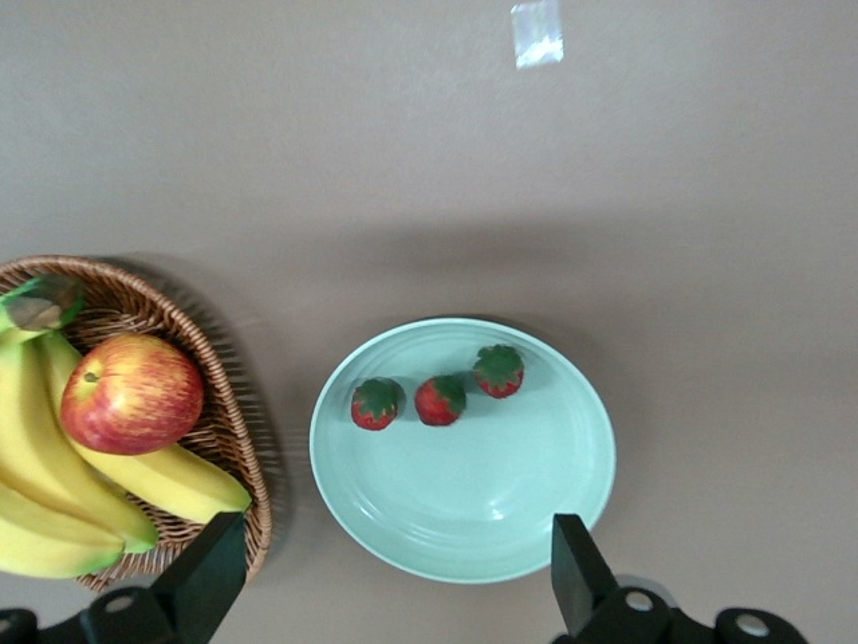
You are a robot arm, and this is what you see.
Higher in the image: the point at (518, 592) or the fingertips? the fingertips
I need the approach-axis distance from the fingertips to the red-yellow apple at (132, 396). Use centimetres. 13.2
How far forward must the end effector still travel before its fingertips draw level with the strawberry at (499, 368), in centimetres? 14.9
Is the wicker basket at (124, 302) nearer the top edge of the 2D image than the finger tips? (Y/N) Y
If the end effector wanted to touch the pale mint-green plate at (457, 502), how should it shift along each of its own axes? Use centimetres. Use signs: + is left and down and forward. -2.8, +8.1, +20.3
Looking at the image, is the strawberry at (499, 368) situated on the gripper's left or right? right
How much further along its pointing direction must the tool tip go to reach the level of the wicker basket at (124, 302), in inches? 7.3
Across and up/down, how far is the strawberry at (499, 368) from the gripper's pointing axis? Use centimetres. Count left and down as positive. -4.9, -2.5
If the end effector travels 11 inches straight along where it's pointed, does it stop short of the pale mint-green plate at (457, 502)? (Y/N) N
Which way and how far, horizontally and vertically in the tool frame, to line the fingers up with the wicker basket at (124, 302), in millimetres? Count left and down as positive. +196, -63
